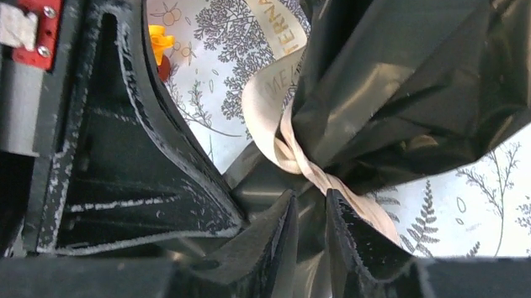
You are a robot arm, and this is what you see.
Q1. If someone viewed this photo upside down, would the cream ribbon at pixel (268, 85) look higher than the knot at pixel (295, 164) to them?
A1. No

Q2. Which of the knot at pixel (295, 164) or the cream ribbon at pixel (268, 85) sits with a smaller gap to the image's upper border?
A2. The cream ribbon

